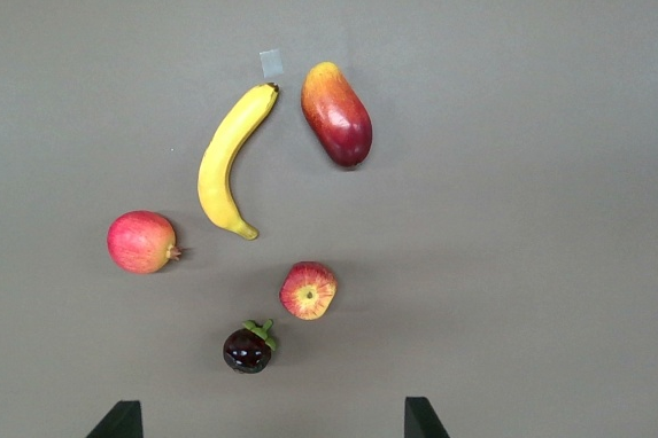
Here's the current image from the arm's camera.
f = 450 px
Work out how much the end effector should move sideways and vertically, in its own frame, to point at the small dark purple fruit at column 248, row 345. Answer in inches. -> left 2.4 inches / down 4.0 inches
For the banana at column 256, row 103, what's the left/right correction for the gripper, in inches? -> left 1.8 inches
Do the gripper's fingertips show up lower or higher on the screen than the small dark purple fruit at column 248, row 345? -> lower
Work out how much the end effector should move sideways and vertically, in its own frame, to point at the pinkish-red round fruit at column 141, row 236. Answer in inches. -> left 7.1 inches / up 1.4 inches
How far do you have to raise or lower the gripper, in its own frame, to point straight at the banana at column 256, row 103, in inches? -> up 7.5 inches
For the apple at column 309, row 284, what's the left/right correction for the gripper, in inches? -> right 0.6 inches
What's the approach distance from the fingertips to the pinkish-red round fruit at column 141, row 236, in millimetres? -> approximately 358 millimetres
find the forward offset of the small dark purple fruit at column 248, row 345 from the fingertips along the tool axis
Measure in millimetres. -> approximately 383 millimetres
